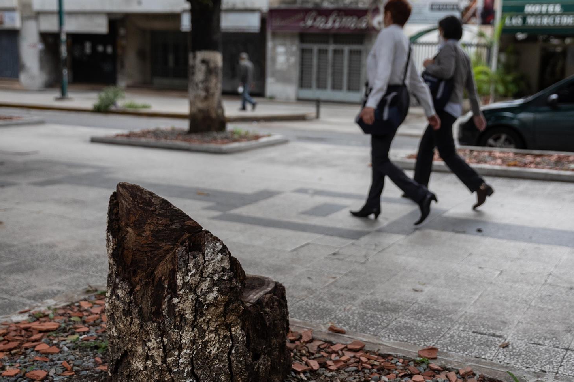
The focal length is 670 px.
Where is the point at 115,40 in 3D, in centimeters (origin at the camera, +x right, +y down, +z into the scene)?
(-840, -737, 3317)

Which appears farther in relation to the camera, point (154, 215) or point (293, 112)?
point (293, 112)

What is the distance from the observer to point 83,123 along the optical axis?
57.1 feet

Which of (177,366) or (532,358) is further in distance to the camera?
(532,358)

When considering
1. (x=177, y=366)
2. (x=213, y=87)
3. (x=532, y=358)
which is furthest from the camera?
(x=213, y=87)

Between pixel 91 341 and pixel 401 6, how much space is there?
4.24 meters

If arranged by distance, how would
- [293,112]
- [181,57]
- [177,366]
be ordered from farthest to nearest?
[181,57] > [293,112] > [177,366]

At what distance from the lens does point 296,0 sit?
26.8 meters

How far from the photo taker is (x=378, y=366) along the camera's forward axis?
3.33m

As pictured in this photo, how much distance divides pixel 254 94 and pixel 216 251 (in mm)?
27857

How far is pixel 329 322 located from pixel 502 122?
313 inches

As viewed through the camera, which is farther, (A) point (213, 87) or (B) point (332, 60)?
(B) point (332, 60)

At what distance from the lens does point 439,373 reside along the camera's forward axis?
10.7ft

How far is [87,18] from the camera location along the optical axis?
102 feet

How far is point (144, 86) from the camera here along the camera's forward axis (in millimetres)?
32848

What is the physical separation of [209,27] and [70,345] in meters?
9.48

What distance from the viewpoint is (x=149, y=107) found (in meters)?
22.0

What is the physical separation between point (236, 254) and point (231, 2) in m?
24.3

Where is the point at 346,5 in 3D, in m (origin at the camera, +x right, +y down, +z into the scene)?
(2.29, -7.09, 25.74)

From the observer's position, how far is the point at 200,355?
2.68 meters

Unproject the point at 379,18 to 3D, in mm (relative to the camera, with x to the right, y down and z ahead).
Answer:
(2921, -5480, 21311)

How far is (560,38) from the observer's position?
29626 mm

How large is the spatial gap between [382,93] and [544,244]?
1.99 m
